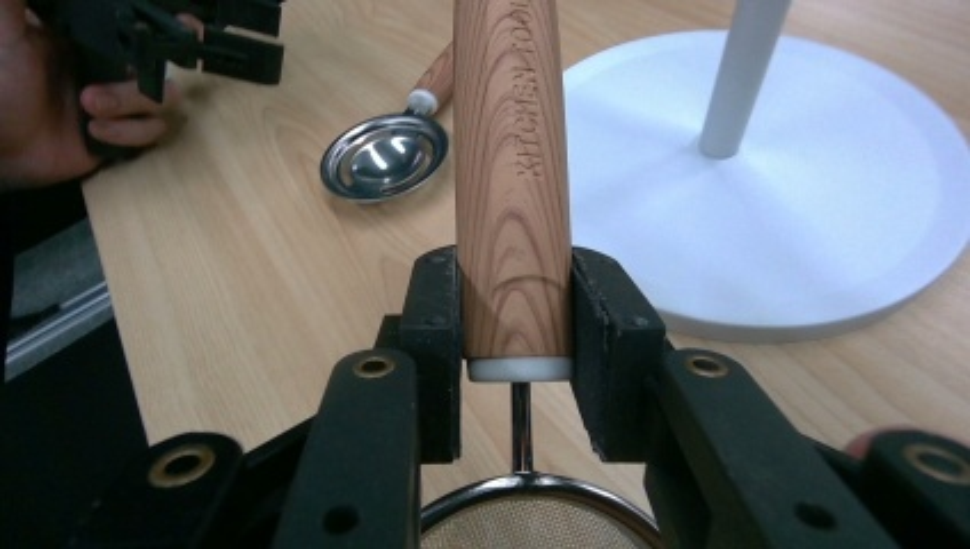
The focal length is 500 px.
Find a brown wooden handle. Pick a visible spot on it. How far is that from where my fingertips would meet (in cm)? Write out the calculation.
Where the fingertips would meet: at (523, 303), depth ~ 11.2 cm
Brown wooden handle: at (511, 124), depth ~ 9.8 cm
Ahead = object depth - fingertip depth = 9.8 - 11.2 = -1.4 cm
Right of the fingertips ~ -0.3 cm
Down from the fingertips ~ -3.6 cm
Straight-line distance = sqrt(ahead**2 + right**2 + down**2) = sqrt((-1.4)**2 + (-0.3)**2 + (-3.6)**2) = 3.9 cm
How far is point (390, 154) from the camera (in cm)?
27.7
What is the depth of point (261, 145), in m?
0.32
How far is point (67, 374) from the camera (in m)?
0.31
